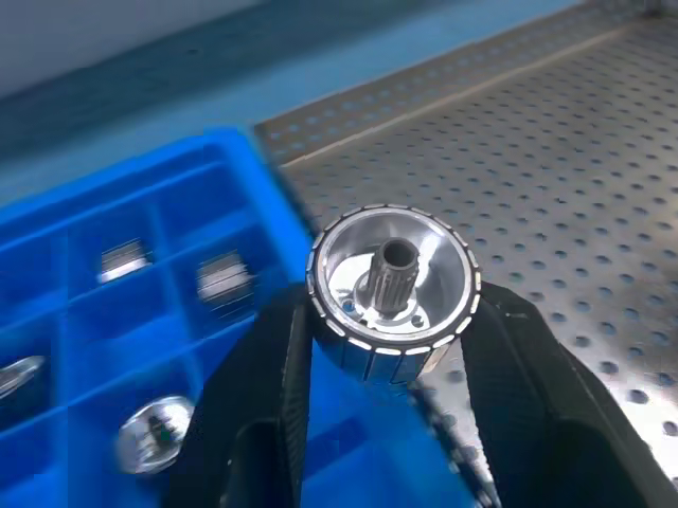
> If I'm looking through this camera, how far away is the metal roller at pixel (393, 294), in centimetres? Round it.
9 centimetres.
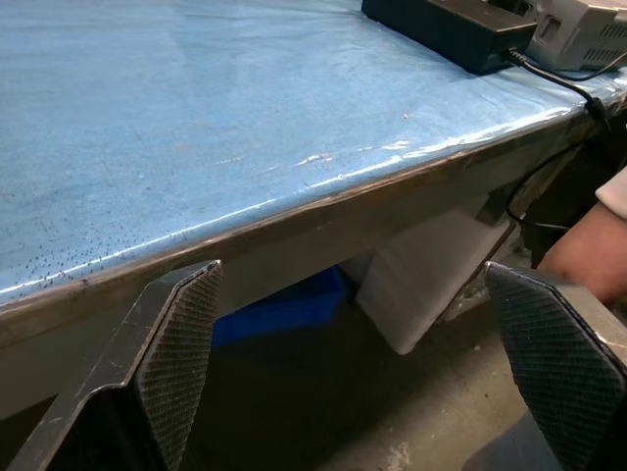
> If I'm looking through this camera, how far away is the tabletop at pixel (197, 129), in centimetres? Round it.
25 centimetres.
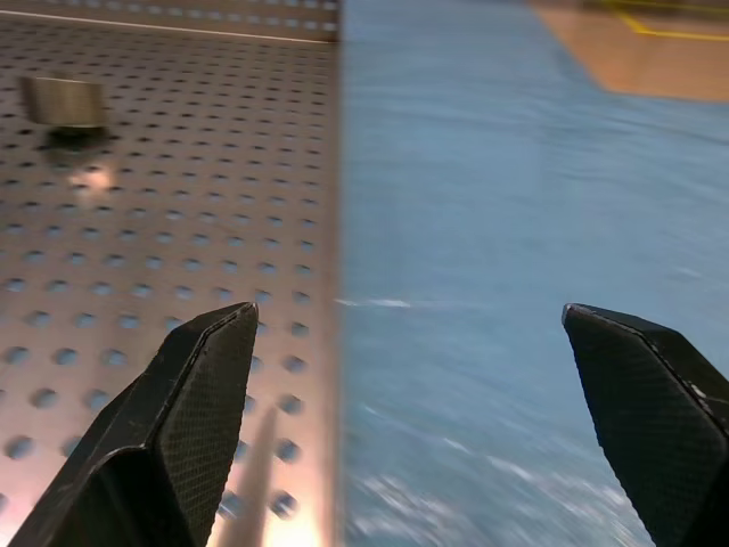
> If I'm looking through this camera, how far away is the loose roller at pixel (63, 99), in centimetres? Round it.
22 centimetres.
